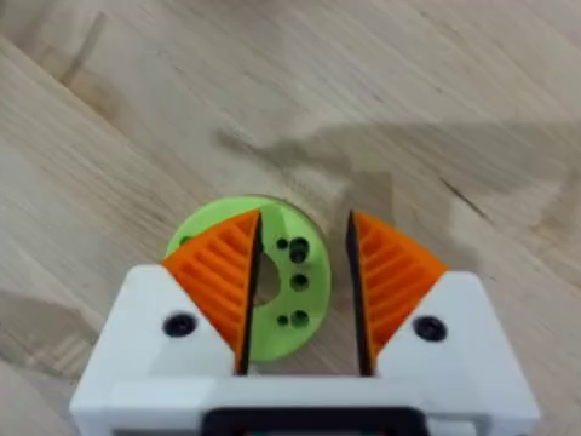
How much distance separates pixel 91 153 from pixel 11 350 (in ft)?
0.427

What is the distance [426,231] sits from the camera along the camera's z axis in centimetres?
23.5

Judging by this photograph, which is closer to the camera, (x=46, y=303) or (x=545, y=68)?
(x=545, y=68)

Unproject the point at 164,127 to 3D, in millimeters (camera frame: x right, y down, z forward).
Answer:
(-70, -50, 245)

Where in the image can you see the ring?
(266, 285)

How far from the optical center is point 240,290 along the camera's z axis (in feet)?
0.435

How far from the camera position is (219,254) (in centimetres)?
14.7

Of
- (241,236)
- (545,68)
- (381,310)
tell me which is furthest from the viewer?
(545,68)

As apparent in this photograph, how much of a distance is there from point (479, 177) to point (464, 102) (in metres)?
0.040

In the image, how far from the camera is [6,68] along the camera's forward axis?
252 mm

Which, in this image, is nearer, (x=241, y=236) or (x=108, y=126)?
(x=241, y=236)

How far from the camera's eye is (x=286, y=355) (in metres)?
0.250

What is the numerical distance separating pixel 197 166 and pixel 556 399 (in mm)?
230

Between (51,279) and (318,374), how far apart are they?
164 mm

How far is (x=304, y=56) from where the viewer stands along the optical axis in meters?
0.234

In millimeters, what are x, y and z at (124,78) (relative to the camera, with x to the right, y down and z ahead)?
(-92, -78, 245)

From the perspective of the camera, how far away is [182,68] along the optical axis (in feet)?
0.792

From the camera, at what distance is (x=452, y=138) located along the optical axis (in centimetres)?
23.0
